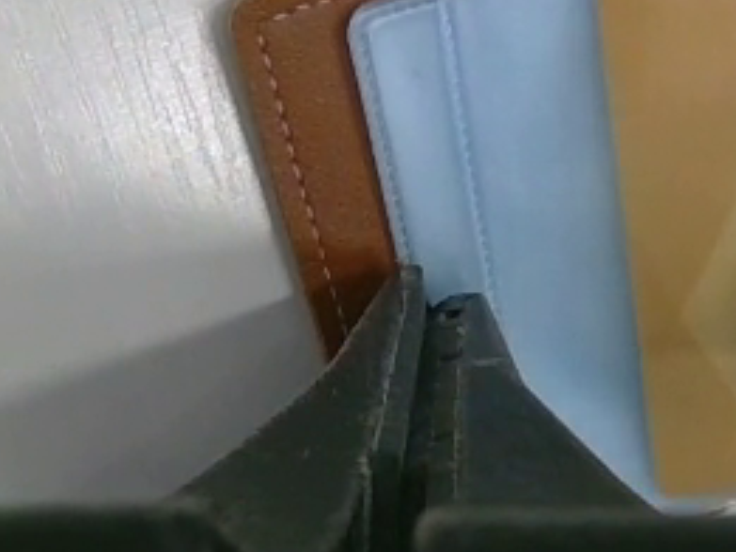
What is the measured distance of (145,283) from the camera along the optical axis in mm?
137

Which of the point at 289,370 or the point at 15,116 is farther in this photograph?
the point at 289,370

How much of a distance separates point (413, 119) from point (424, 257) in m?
0.019

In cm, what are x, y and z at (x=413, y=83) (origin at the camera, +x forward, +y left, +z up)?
(13.6, -0.6, 2.4)

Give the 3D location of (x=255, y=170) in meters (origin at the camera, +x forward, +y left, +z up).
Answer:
(0.140, 0.014, 0.013)

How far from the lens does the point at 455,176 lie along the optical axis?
142 mm

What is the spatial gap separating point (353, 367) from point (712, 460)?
0.072 m

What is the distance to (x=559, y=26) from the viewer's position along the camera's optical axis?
0.135 m

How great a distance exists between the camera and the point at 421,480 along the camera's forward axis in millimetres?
86

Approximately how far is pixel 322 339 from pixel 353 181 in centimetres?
2.2

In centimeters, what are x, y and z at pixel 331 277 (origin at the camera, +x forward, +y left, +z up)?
(14.6, 0.4, 0.0)

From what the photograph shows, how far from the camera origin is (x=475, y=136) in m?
0.140

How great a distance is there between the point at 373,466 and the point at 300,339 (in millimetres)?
63

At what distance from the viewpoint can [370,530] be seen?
7.5 cm

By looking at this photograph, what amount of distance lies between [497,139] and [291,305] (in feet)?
0.113

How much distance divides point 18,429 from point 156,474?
0.061 ft

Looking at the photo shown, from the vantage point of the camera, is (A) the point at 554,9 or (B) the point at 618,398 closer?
(A) the point at 554,9

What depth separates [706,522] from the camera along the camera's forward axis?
0.112ft

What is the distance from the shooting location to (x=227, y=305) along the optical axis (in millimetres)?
143

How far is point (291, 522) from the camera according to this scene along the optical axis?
0.075 meters
